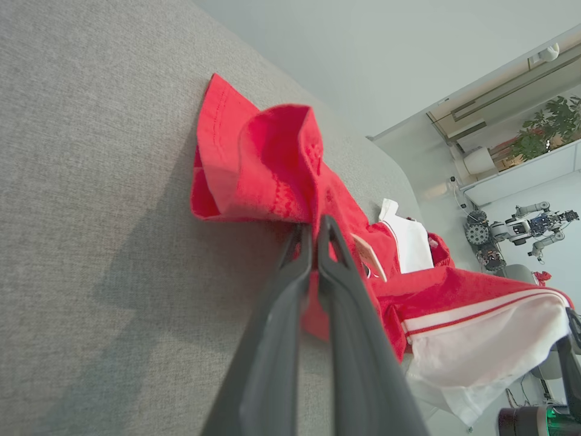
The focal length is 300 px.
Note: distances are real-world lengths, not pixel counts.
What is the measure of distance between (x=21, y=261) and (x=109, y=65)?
0.429 ft

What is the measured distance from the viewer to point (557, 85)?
3401 millimetres

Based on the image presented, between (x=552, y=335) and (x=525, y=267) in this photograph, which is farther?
(x=525, y=267)

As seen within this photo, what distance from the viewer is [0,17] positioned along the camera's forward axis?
0.489 feet

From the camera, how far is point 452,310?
241 millimetres

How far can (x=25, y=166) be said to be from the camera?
137 millimetres

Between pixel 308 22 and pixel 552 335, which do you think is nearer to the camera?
pixel 552 335

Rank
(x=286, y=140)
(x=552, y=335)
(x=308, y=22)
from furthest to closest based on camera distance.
(x=308, y=22), (x=552, y=335), (x=286, y=140)

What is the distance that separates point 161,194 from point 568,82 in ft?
16.663

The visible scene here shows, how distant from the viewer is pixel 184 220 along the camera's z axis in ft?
0.618

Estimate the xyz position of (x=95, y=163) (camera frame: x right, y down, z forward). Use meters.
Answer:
(-0.105, -0.029, 0.160)

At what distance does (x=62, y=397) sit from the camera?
126 millimetres

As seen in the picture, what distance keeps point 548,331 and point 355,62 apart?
69.0 cm

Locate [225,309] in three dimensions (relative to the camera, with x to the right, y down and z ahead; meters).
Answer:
(-0.041, 0.059, 0.192)

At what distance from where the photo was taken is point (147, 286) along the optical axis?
0.531 feet

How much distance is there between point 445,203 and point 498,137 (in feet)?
6.367

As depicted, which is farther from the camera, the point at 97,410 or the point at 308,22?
the point at 308,22

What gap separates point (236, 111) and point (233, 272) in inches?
5.41

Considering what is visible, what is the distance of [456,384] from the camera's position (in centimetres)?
20.8

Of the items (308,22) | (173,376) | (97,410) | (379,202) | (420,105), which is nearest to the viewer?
(97,410)

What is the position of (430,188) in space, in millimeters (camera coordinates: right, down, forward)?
(1415, -293, 2896)

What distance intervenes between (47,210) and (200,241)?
0.260 ft

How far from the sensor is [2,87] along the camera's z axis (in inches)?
5.47
